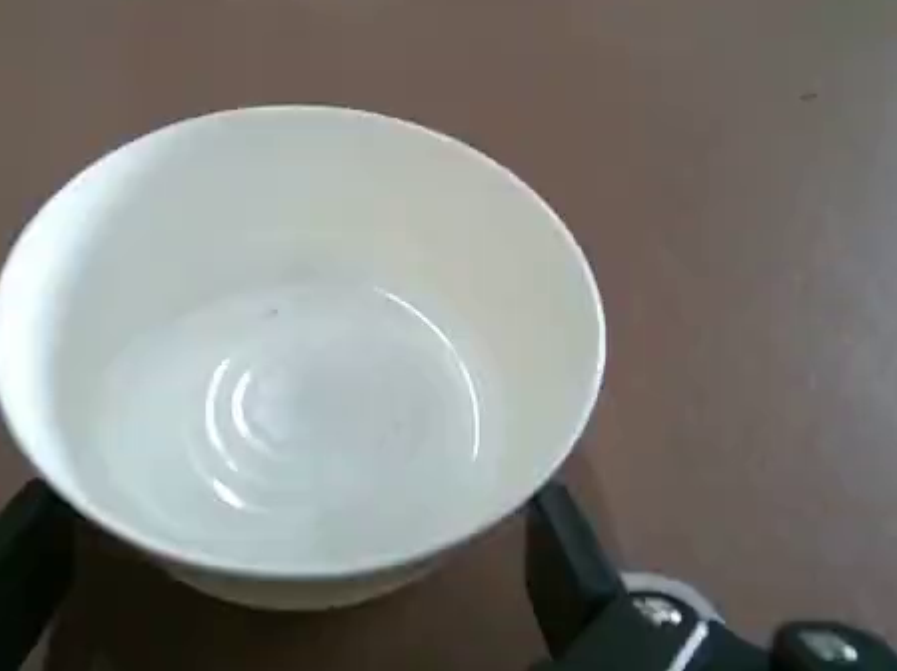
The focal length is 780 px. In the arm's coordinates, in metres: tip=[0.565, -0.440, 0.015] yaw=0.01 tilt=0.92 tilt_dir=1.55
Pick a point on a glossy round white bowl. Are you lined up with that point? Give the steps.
Glossy round white bowl: at (298, 350)
Where the gripper would land if it went straight down: (304, 516)
Offset right in the image ≈ -0.003 m
Offset up in the image ≈ 0.041 m
Image right, in the arm's axes = (cos(yaw), sin(yaw)) = (cos(0.01), sin(0.01)) = (1.000, 0.010)
Image up, in the arm's axes = (-sin(yaw), cos(yaw)) = (-0.010, 1.000)
Move = offset right × image right + offset up × image up = -0.003 × (1.000, 0.010) + 0.041 × (-0.010, 1.000) = (-0.003, 0.041) m
New position = tip + move = (0.565, -0.440) + (-0.003, 0.041) = (0.562, -0.399) m
Length of the move = √((-0.003)² + 0.041²) = 0.041 m
Lined up (within 0.02 m)? 0.041 ≥ 0.02, so no
